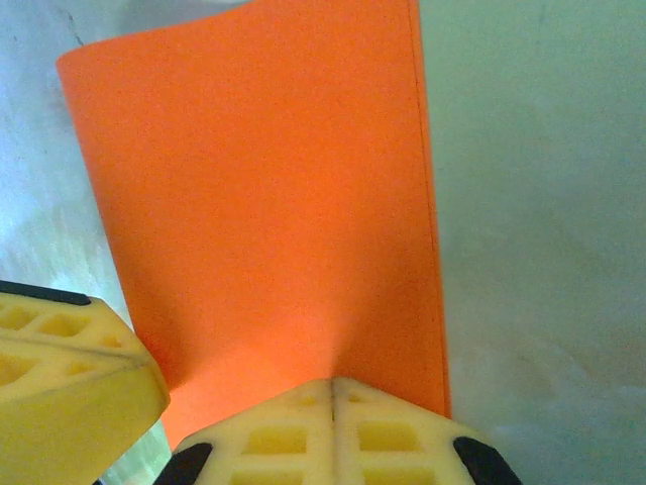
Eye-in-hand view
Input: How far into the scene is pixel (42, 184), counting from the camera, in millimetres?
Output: 203
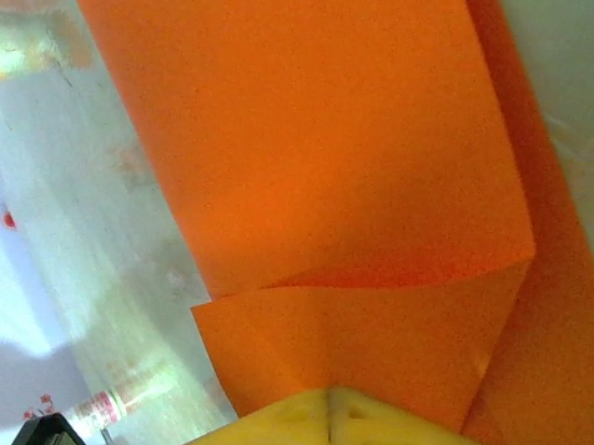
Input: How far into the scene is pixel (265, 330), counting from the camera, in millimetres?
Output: 105
